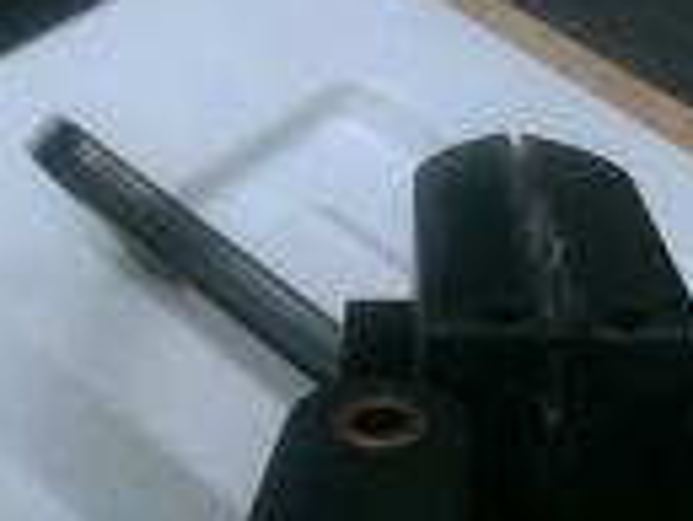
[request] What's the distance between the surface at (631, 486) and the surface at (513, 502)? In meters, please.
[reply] roughly 0.008 m
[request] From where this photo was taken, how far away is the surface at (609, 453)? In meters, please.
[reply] roughly 0.081 m
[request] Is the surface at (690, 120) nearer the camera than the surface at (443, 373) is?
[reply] no
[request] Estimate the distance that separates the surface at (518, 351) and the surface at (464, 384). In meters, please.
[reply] roughly 0.004 m
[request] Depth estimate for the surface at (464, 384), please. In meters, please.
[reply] roughly 0.080 m
